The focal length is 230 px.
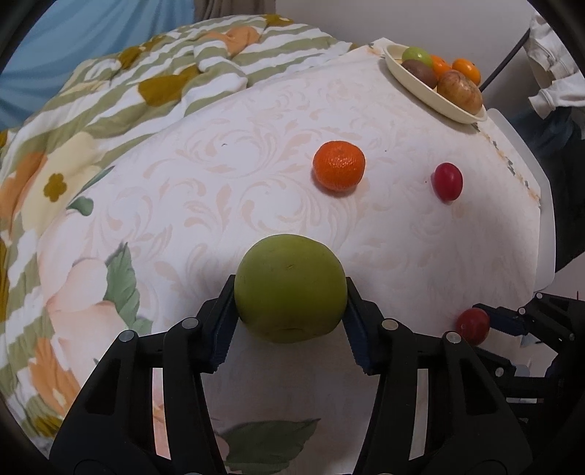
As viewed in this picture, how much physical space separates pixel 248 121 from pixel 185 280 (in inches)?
5.40

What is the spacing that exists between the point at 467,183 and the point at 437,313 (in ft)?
0.50

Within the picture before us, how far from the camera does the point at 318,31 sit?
0.67 m

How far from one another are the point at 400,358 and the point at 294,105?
0.693ft

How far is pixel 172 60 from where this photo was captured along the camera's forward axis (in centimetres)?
50.3

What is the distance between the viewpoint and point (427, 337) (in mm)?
69

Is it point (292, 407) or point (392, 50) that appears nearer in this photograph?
point (292, 407)

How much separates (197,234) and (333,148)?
10.3cm

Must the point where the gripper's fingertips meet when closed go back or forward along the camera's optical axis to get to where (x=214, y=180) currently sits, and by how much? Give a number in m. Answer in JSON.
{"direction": "forward", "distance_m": 0.021}

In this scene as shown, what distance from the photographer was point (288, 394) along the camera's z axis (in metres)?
0.10

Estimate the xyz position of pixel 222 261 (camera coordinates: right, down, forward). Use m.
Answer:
(-0.041, 0.023, 0.130)

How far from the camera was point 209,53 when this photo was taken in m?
0.46

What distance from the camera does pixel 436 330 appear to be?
12.6cm

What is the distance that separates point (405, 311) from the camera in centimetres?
13.0

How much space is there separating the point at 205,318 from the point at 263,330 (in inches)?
0.96

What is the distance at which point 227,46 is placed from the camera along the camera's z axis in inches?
20.60

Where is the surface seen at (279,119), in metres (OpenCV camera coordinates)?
(-0.010, -0.092, 0.184)

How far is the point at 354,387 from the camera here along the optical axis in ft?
0.35

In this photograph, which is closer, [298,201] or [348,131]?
[298,201]

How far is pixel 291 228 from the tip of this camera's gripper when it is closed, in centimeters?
3.4

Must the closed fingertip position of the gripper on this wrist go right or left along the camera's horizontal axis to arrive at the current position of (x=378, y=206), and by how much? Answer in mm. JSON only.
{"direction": "right", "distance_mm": 66}

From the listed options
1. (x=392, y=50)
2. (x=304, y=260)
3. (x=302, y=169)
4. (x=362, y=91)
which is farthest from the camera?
(x=392, y=50)

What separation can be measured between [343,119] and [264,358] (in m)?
0.21

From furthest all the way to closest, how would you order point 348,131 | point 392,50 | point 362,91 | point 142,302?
point 392,50 → point 362,91 → point 348,131 → point 142,302

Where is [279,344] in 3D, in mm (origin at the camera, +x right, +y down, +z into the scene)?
(-7, 69, 115)

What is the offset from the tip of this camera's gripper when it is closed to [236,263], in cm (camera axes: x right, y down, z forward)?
(-3.2, -1.1, 0.0)
